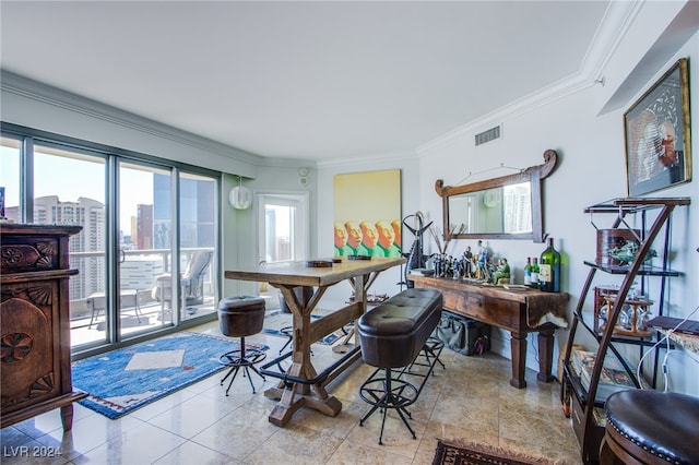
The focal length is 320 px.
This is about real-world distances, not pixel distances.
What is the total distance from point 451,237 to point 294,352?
8.07 feet

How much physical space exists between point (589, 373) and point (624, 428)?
996 mm

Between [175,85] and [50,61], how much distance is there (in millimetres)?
810

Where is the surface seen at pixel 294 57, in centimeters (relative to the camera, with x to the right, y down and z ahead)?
(-40, -127, 229)

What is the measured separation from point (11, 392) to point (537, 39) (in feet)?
12.5

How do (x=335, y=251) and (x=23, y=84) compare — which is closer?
(x=23, y=84)

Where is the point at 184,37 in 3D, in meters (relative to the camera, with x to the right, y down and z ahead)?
(-1.07, -1.27, 2.05)

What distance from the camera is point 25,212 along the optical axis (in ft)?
9.18

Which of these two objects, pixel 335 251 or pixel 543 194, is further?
pixel 335 251

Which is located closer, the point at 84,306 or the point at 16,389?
the point at 16,389

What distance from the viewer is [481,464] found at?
1.72 meters

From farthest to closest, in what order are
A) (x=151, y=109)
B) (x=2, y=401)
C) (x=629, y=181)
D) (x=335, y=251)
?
(x=335, y=251), (x=151, y=109), (x=629, y=181), (x=2, y=401)

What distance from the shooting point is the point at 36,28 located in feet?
6.45

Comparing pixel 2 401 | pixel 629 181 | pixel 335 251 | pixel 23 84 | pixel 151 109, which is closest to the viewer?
pixel 2 401

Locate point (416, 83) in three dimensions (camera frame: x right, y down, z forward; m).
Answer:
(0.57, -1.27, 2.69)

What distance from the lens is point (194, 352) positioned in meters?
3.39

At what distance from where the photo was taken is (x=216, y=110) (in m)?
3.29

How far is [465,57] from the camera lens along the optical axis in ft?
7.53

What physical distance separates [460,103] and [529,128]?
2.23 ft

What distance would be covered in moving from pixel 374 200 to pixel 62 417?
4.05 m

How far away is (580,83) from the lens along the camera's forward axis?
249cm

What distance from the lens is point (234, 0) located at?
1718 millimetres

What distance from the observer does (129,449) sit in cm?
185
